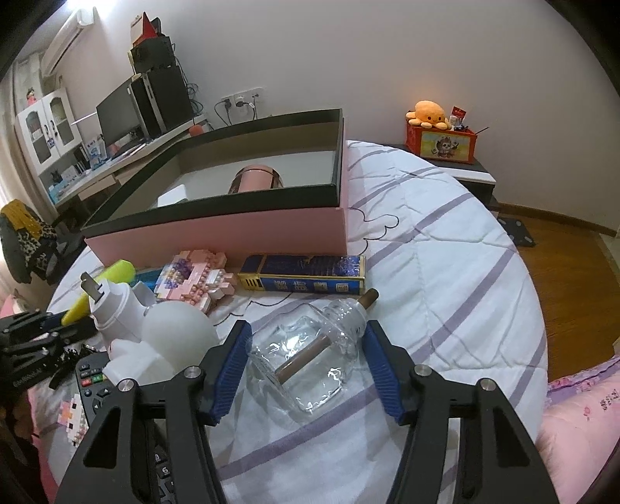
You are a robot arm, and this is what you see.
Question: At what distance from the camera does pixel (x=241, y=387) appear?
(a) 11 cm
(b) 16 cm
Answer: (a)

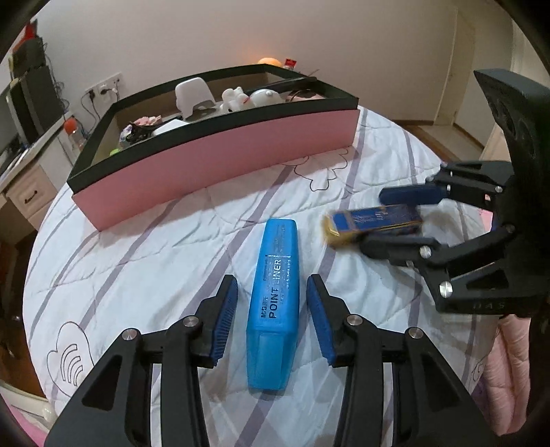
Question: At what distance from the camera does pixel (x=336, y=224) appear?
(a) 69 cm
(b) 23 cm
(c) 13 cm
(d) 40 cm
Answer: (c)

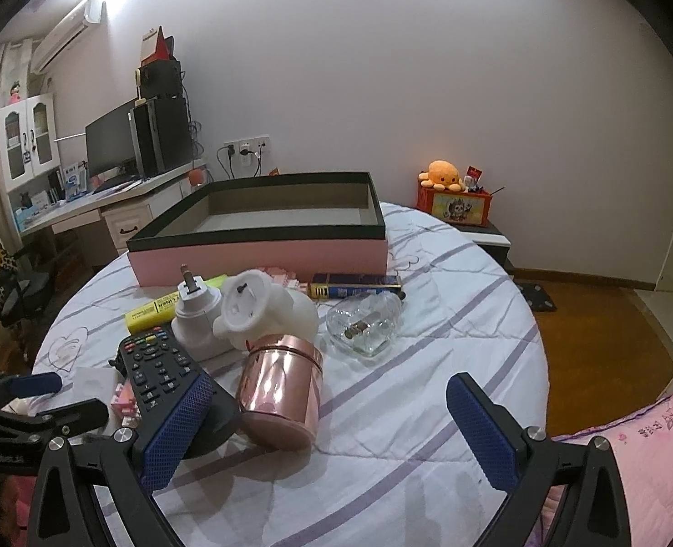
Question: At what distance from the camera does pixel (x=125, y=306) appear?
(a) 44 cm
(b) 24 cm
(c) 81 cm
(d) 150 cm
Answer: (b)

